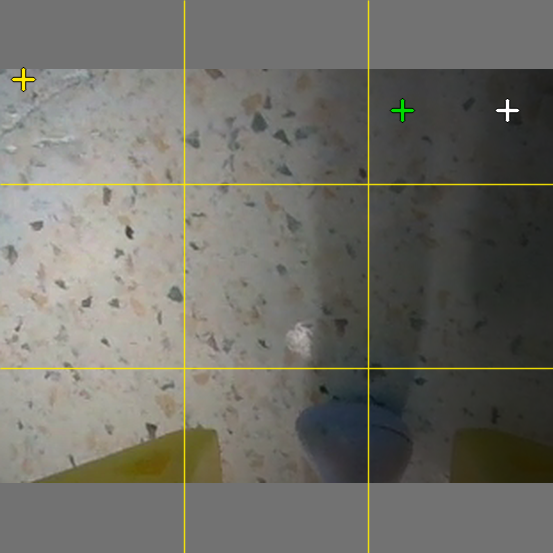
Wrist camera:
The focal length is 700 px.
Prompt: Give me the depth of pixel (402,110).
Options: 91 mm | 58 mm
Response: 91 mm

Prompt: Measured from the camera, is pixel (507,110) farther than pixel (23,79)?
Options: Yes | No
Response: No

